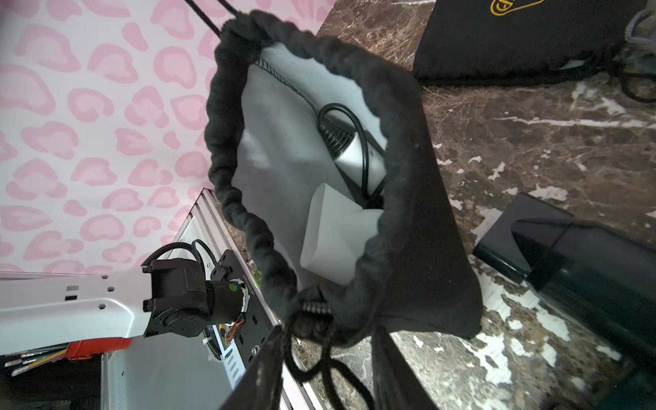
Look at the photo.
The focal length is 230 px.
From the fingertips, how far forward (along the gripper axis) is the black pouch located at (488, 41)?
about 0.264 meters
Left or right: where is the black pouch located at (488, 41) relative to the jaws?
right
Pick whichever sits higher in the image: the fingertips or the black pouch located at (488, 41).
the black pouch located at (488, 41)
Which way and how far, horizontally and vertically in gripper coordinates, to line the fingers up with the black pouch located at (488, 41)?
0.191 meters to the right, 0.129 meters up
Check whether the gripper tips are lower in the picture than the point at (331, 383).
no
